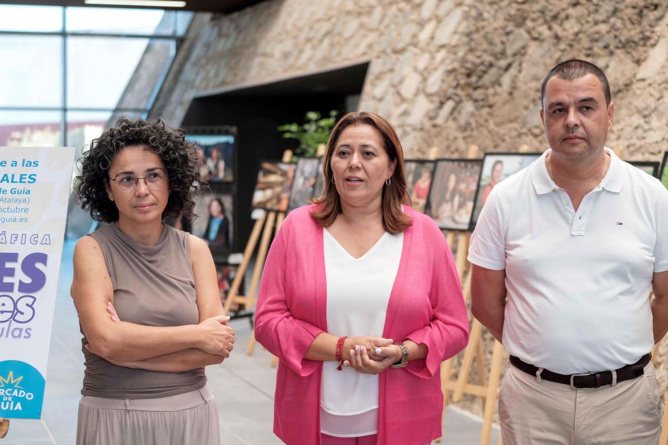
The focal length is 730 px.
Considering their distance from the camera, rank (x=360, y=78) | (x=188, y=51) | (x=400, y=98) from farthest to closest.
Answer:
(x=188, y=51) → (x=360, y=78) → (x=400, y=98)

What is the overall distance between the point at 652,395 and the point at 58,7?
12221mm

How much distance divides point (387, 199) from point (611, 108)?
701mm

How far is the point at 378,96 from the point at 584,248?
4865 mm

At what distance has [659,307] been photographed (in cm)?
223

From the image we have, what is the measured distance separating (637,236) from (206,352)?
1.24m

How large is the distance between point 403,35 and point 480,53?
123 cm

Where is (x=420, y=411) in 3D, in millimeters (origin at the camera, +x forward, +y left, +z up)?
(2117, -253, -552)

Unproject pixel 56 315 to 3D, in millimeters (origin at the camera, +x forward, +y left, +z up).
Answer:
(7582, 2903, -971)

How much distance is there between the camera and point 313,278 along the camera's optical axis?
209 cm

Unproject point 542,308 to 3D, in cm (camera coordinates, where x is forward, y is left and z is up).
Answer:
(207, -60, -25)

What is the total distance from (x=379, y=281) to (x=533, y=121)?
128 inches

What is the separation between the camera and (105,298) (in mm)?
1909

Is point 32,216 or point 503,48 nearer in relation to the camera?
point 32,216

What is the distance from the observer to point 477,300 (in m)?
2.36

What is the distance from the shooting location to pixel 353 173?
6.99 feet

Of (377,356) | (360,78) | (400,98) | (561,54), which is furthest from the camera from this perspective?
(360,78)

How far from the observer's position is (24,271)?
2.04 metres

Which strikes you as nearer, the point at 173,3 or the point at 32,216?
the point at 32,216

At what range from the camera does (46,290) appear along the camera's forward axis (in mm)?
2041

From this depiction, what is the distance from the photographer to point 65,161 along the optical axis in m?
2.14

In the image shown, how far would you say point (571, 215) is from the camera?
209cm

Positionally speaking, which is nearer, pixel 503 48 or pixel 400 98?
pixel 503 48
